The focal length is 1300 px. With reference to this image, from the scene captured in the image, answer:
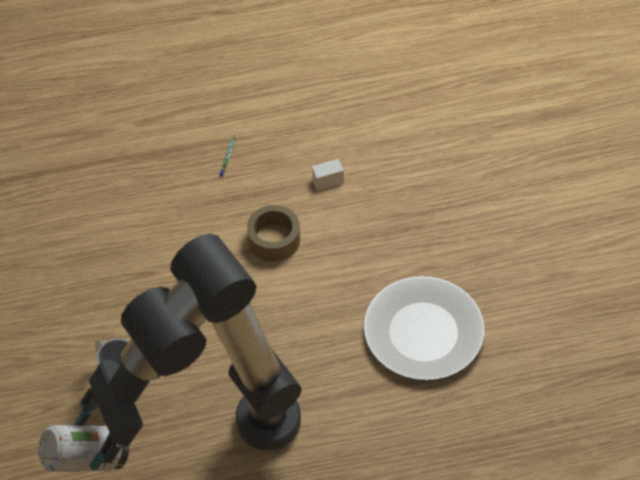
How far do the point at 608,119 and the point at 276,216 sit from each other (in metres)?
0.749

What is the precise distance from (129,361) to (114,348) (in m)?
0.473

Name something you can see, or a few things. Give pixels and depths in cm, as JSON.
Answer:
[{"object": "block", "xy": [327, 174], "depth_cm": 263.8}, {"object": "plate", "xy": [424, 327], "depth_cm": 247.7}]

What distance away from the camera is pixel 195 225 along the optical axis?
2625 millimetres

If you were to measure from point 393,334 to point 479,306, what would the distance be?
0.588 feet

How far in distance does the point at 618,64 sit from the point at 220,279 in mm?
1355

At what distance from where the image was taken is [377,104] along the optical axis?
9.188ft

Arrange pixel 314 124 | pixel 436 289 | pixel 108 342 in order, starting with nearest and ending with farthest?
1. pixel 108 342
2. pixel 436 289
3. pixel 314 124

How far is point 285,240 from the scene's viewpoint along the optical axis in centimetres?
254.2

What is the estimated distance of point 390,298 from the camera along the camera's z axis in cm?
250.3

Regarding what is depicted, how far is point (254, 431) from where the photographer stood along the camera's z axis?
2.323 m

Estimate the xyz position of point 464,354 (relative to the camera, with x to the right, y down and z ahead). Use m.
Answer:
(0.269, 0.213, 2.430)

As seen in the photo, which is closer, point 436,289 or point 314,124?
point 436,289

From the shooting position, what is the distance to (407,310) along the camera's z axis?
8.198 feet

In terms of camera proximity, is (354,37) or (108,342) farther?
(354,37)

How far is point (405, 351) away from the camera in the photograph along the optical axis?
2447mm

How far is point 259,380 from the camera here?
2157mm

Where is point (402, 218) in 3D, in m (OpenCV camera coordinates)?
(0.166, -0.043, 2.628)
